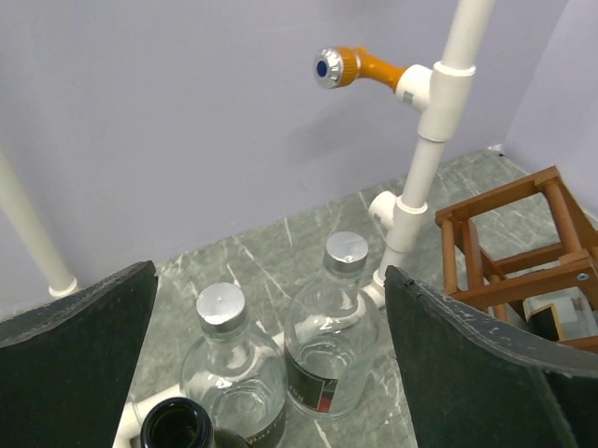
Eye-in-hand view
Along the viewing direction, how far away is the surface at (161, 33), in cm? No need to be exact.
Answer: Its depth is about 41 centimeters.
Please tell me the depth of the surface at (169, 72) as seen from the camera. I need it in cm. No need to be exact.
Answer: The surface at (169, 72) sits about 44 centimeters away.
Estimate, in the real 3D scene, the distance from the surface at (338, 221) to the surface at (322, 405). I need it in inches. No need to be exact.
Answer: Straight line: 13 inches.
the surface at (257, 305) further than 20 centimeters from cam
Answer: yep
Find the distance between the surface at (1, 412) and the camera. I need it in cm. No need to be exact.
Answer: Maybe 7 centimeters.
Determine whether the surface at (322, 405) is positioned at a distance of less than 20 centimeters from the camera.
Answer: nope
